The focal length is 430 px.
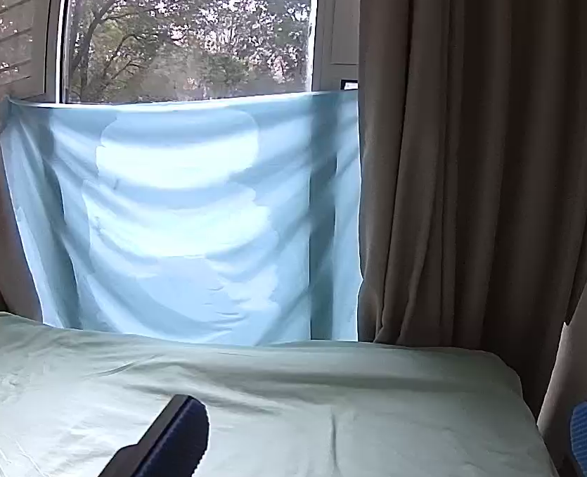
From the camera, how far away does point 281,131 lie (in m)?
1.119

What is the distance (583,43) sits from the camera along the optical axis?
722 mm

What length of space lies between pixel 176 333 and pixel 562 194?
3.969 ft

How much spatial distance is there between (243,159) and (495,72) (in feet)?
2.204

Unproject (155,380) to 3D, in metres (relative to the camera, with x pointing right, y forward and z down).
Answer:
(-0.328, 0.920, 0.310)

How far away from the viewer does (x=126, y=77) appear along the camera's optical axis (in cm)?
117.1

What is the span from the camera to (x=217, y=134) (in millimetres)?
1143

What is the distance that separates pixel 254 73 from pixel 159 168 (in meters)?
0.373

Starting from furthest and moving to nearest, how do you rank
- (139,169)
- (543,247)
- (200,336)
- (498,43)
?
1. (200,336)
2. (139,169)
3. (543,247)
4. (498,43)

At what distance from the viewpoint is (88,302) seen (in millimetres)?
1387

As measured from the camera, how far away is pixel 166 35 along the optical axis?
112.6 centimetres

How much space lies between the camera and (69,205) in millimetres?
1293

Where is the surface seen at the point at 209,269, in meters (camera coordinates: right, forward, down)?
(-0.254, 1.292, 0.090)

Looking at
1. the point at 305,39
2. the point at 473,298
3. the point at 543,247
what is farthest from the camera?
the point at 305,39

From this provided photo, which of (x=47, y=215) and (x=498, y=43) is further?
(x=47, y=215)

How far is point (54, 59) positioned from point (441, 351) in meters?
1.437

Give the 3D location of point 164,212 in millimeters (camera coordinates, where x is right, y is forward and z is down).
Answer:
(-383, 1243, -81)

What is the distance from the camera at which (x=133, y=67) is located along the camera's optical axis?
1162mm

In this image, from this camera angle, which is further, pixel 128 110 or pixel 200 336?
pixel 200 336

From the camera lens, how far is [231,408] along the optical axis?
847mm

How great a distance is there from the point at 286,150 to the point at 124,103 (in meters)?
0.531

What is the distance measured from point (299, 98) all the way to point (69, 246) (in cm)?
89.8

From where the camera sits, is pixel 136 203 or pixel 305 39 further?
pixel 136 203
